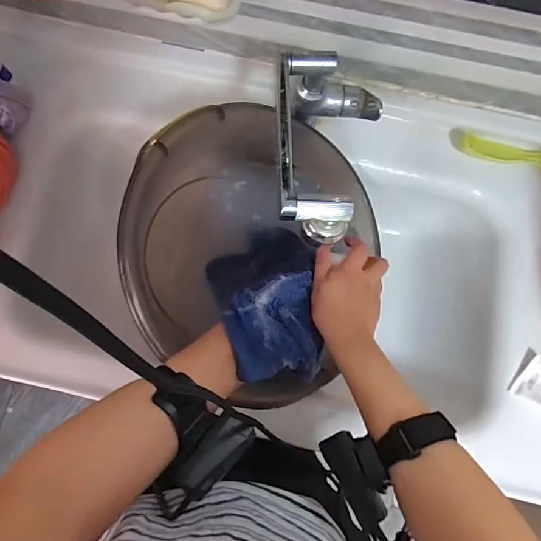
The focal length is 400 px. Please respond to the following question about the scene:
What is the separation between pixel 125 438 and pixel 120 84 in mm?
550

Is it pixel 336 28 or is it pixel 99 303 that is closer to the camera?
pixel 336 28

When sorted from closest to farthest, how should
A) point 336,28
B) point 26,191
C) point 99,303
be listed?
point 336,28 → point 26,191 → point 99,303

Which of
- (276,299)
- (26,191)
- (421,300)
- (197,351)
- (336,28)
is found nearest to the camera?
(197,351)

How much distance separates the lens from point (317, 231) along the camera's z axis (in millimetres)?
430

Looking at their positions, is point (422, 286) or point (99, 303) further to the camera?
point (422, 286)

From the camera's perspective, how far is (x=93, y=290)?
611mm

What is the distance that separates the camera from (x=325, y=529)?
1.268 feet

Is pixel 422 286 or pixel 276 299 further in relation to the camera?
pixel 422 286

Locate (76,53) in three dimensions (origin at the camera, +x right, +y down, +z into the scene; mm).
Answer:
(-296, -331, 561)

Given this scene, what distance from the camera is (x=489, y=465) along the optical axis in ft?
1.898

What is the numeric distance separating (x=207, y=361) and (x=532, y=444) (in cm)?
45.0

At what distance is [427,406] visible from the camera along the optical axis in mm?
383

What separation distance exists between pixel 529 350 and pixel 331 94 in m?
0.428

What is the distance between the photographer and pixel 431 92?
0.588 meters

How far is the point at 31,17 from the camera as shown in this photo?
509mm

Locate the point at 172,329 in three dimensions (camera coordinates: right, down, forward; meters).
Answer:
(-0.140, 0.081, 0.560)

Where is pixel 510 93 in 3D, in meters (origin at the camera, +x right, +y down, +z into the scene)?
(0.332, -0.250, 0.577)

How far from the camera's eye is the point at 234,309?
0.426m

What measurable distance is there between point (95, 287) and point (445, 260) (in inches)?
21.89

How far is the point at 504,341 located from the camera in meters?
0.586

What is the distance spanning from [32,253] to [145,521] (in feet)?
1.273

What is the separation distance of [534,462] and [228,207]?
521 mm
